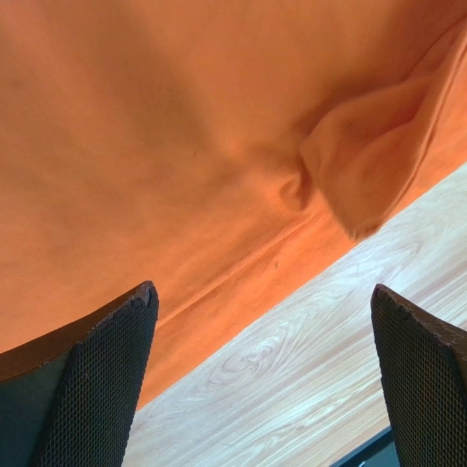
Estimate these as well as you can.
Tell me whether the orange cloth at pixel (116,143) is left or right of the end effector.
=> Left
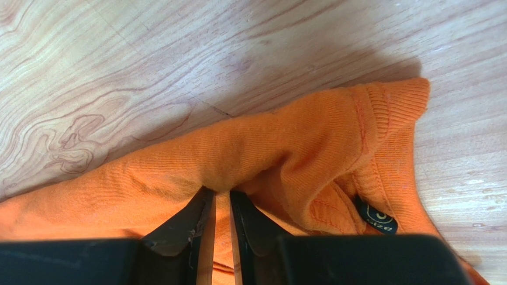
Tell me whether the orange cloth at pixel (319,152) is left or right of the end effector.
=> Right
